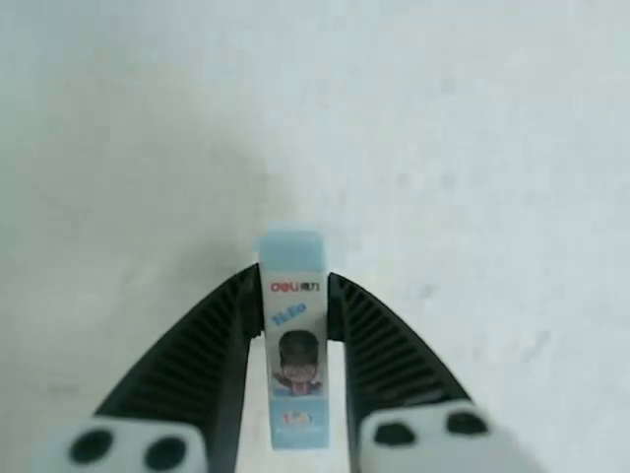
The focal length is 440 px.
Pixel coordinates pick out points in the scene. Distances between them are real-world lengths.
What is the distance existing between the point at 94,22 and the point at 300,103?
81 millimetres

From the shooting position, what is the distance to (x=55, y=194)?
0.162 m

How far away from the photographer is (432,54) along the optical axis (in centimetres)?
17.1

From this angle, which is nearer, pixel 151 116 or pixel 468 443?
pixel 468 443

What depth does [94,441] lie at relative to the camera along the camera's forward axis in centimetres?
7.3

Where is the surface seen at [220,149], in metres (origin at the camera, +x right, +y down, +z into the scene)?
(-0.039, -0.033, 0.166)

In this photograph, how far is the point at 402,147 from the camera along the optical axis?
0.171 metres

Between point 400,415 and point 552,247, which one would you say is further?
point 552,247

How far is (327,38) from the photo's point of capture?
168 mm

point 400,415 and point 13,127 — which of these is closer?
point 400,415

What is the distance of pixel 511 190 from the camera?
0.173m

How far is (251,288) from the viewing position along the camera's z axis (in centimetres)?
12.5

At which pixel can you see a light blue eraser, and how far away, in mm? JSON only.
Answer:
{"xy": [293, 345], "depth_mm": 129}

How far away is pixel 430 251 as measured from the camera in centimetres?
17.0

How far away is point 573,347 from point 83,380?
186mm

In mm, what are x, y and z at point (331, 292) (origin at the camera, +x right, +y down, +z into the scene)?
(2, 16, 129)

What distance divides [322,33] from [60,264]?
129 millimetres

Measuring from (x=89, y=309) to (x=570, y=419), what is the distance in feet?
0.615
